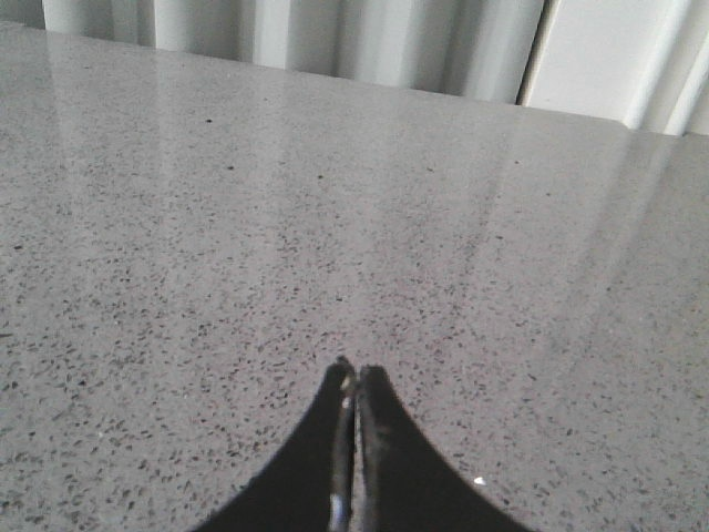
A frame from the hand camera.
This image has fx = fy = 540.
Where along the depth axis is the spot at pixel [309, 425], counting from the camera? Roughly 8.6 centimeters
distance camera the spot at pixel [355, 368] Roughly 21.2 centimeters
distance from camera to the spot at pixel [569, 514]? Roughly 17.3 centimeters
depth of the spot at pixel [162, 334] Roughly 21.5 centimeters
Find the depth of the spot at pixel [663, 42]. Roughly 57.5 centimeters
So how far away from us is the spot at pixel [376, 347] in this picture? Roughly 22.7 centimeters
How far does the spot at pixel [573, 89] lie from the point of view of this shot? Roughly 61.8 centimeters
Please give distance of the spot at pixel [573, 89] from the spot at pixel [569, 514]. Roughly 54.9 centimeters
